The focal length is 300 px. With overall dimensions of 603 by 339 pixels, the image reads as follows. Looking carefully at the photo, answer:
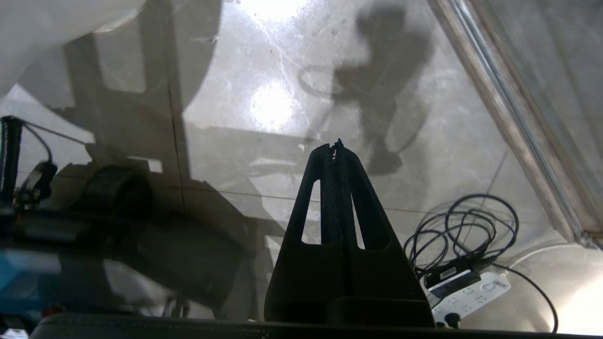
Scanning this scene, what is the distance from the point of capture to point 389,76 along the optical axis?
45.3 cm

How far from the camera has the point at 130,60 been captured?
46.8cm

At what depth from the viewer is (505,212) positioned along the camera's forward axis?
1.802ft

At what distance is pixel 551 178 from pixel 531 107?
13.6 cm

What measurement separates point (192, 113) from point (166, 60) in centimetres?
8.9

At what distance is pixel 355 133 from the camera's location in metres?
0.501

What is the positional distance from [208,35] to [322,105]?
0.198m

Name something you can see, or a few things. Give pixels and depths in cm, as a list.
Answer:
- power strip (471, 292): 57.9 cm

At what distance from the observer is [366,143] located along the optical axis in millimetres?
508

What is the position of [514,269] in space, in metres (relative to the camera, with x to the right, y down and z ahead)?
(0.434, 0.205, 0.607)

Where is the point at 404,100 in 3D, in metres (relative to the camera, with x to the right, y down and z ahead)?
(0.160, -0.106, 0.469)

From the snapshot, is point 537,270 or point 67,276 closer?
point 67,276

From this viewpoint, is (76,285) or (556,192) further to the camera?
(556,192)

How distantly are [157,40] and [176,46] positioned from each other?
0.096 feet

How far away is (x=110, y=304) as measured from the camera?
0.364 metres

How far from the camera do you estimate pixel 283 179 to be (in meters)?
0.554

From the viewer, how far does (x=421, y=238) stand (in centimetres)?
59.3

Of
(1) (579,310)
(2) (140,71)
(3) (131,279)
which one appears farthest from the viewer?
(1) (579,310)
